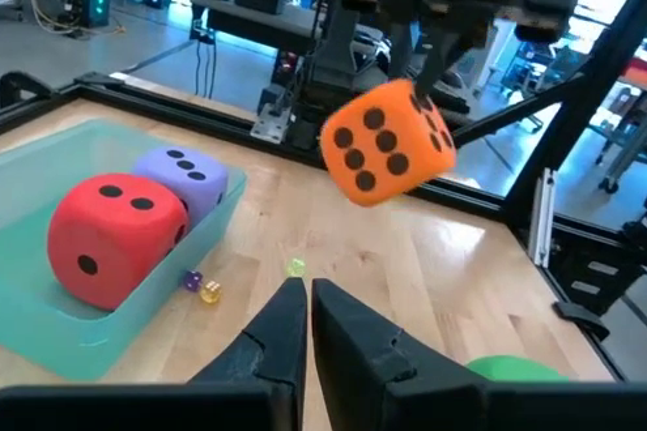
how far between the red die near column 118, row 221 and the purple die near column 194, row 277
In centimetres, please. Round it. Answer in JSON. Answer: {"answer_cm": 10}
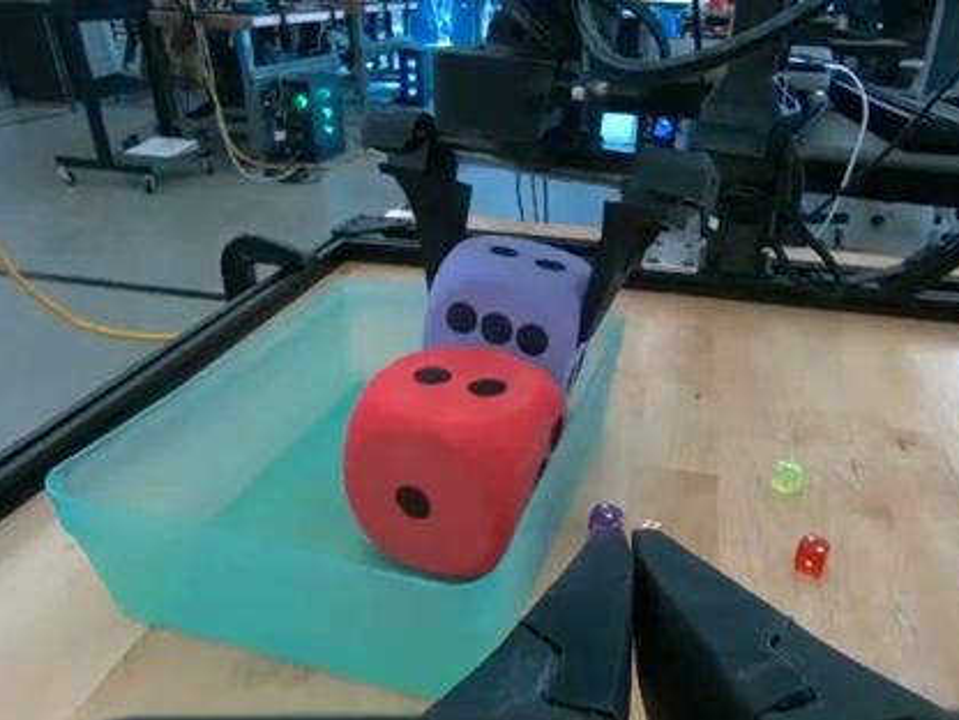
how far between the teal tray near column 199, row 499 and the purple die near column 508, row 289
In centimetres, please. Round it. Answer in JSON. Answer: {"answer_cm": 18}
